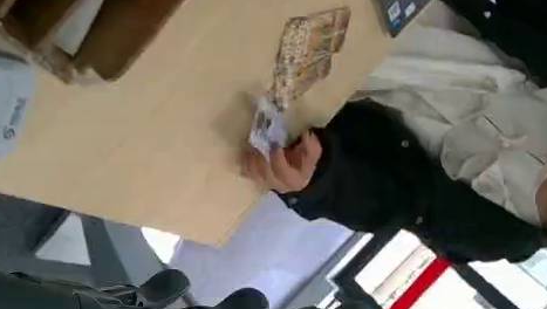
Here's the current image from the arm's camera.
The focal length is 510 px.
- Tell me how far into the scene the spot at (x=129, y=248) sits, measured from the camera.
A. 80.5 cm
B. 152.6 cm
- B. 152.6 cm
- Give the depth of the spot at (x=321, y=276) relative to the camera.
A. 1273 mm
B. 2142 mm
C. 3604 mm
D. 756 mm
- C. 3604 mm
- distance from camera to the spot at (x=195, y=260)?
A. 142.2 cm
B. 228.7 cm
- B. 228.7 cm
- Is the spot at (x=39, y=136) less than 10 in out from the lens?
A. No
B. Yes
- A. No
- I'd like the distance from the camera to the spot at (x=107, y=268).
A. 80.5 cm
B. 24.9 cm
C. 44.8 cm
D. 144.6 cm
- D. 144.6 cm
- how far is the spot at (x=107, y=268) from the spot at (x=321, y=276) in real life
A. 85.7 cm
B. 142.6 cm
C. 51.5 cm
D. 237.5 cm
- D. 237.5 cm
